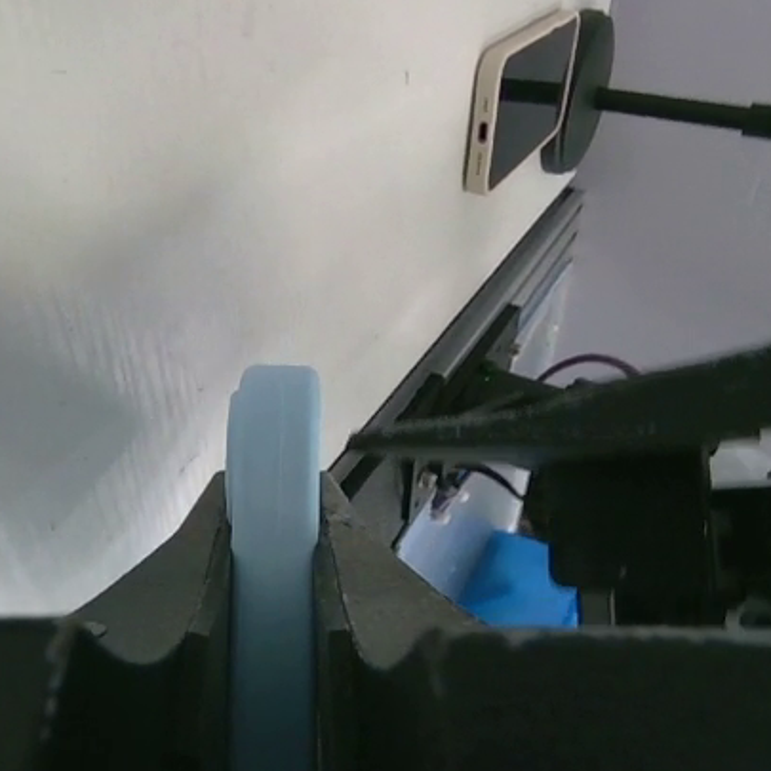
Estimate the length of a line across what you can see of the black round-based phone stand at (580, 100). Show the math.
True size ~ 10.8 cm
Edge pixels: (560, 171), (605, 14)
Apparent size = sqrt((605 - 560)**2 + (171 - 14)**2) = 163 px
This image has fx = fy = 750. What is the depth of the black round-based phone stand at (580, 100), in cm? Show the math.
Distance from the camera = focal length * true size / apparent size = 750 * 10.8 / 163 = 49.7 cm
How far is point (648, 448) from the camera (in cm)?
18.2
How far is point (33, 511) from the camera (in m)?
0.193
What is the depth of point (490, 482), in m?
0.753
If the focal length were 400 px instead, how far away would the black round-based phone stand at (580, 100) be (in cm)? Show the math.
Distance from the camera = focal length * true size / apparent size = 400 * 10.8 / 163 = 26.5 cm
